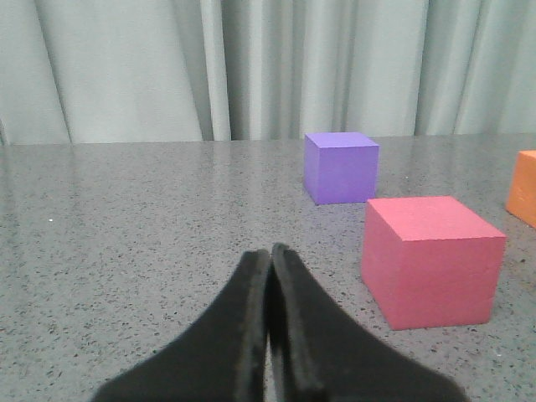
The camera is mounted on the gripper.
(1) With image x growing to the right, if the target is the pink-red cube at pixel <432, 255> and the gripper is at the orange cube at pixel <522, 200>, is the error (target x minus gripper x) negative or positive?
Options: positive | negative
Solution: negative
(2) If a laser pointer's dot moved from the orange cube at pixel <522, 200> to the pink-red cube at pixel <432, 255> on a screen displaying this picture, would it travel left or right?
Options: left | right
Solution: left
